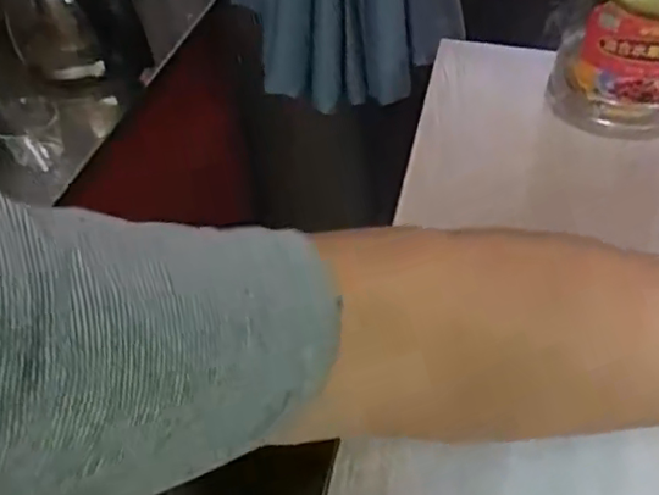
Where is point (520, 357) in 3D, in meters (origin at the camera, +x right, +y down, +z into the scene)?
(0.070, 0.040, 0.256)

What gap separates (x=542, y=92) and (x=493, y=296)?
400 millimetres

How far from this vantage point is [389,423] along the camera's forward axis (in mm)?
281

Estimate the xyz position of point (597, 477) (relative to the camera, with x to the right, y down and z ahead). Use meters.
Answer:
(0.143, 0.123, 0.371)

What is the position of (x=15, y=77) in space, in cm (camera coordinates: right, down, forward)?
(-28.2, -15.4, 68.6)

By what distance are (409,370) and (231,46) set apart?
0.598 metres

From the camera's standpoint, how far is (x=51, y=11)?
26.38 inches

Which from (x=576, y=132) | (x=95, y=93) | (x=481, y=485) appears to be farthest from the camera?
(x=95, y=93)

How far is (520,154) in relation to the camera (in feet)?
1.973

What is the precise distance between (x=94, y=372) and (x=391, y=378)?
10.7cm

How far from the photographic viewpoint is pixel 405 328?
0.262 meters

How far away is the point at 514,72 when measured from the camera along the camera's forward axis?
24.27 inches

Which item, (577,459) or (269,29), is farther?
(269,29)

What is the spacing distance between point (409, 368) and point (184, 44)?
622 millimetres

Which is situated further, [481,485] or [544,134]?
[544,134]

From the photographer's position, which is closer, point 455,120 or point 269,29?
point 455,120

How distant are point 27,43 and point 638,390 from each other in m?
0.617

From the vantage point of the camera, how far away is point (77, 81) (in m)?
0.699

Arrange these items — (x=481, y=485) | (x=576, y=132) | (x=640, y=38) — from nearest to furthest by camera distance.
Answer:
(x=481, y=485)
(x=640, y=38)
(x=576, y=132)

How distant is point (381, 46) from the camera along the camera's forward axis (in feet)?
2.485

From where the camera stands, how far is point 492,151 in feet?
1.984

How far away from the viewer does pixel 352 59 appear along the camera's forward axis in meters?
0.758

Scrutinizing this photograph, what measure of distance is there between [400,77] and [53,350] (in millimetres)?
603
